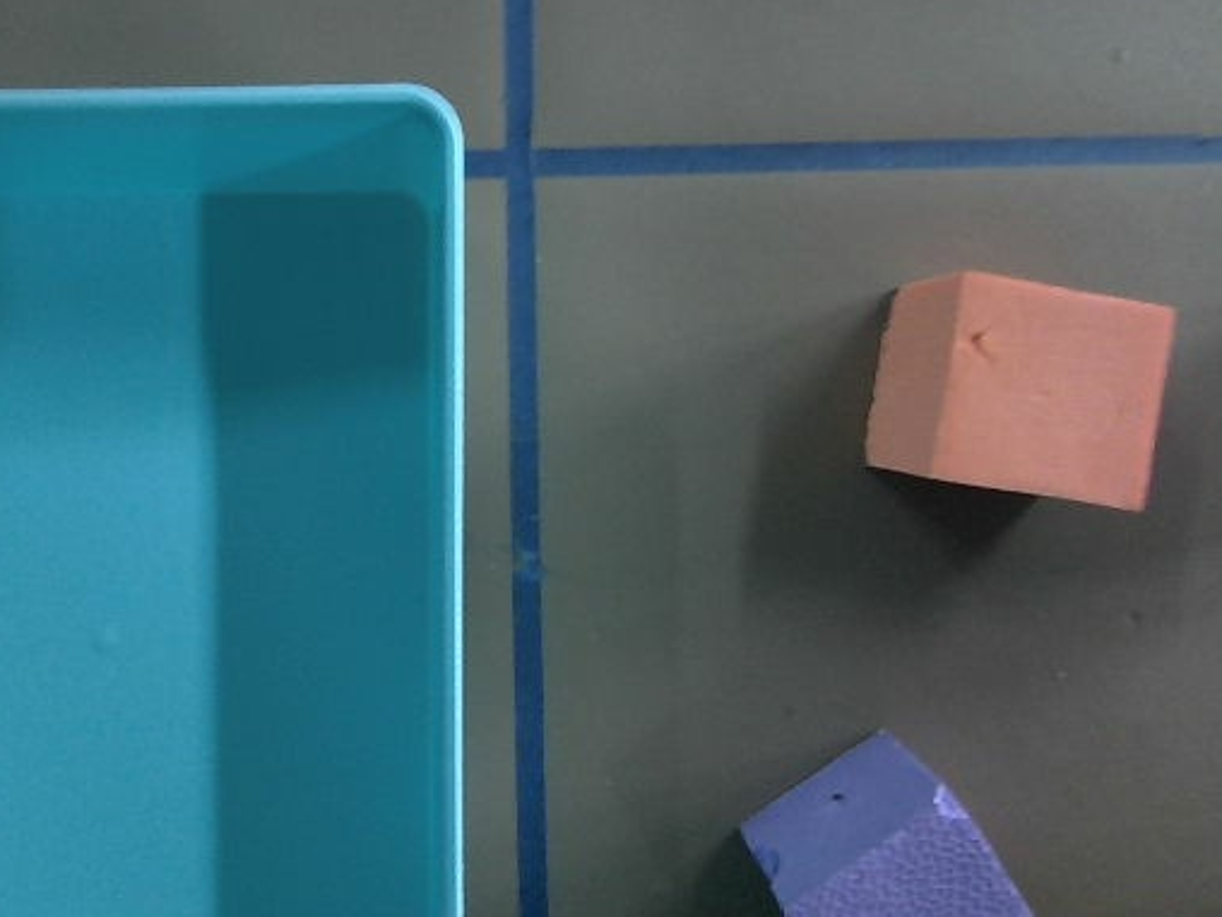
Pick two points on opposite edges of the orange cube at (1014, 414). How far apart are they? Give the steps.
Physical size ~ 5.9 cm
Edges: (1003, 487), (1036, 286)
Size in the image = sqrt((1036 - 1003)**2 + (487 - 286)**2) = 204 px
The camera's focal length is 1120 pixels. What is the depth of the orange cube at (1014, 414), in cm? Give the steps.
Distance from the camera = focal length * physical size / size in the image = 1120 * 5.9 / 204 = 32.4 cm
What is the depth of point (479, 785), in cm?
37.9
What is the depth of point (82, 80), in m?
0.383
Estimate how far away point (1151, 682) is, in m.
0.381
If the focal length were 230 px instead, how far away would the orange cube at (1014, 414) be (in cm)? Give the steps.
Distance from the camera = focal length * physical size / size in the image = 230 * 5.9 / 204 = 6.7 cm
